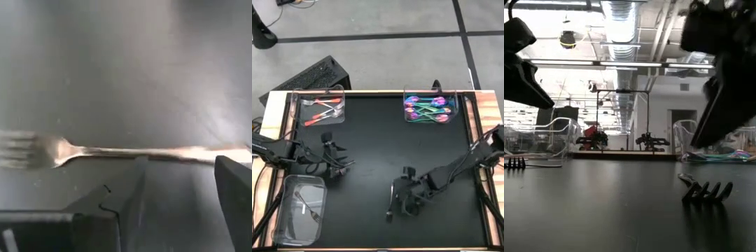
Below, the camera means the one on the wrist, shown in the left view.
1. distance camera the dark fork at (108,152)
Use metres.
~0.157 metres
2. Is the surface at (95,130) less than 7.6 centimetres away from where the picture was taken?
no
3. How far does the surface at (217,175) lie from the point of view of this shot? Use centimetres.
~10.1 centimetres
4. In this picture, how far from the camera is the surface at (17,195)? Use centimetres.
~16.2 centimetres
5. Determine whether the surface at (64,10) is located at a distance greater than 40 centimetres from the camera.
no
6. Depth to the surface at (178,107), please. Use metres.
~0.157 metres
